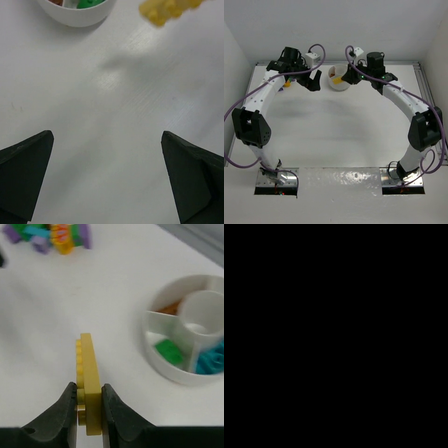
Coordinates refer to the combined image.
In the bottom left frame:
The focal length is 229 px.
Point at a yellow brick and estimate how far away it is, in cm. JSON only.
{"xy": [86, 358], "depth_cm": 15.9}
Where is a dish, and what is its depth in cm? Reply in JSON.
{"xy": [194, 377], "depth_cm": 28.6}
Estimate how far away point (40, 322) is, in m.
0.457
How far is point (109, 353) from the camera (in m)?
0.406
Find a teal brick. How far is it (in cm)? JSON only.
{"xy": [220, 357], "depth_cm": 30.0}
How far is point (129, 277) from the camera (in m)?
0.449
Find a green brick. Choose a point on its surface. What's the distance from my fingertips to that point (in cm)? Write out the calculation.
Where the fingertips would meet: at (89, 389), depth: about 14.9 cm
Green brick: at (169, 352), depth: about 33.9 cm
Forward = object depth - fingertip depth = 33.9 - 14.9 = 19.0 cm
Right of the fingertips: about 11.6 cm
Down from the fingertips: about -2.5 cm
Distance = sqrt(forward^2 + right^2 + down^2) = sqrt(19.0^2 + 11.6^2 + (-2.5)^2) = 22.4 cm
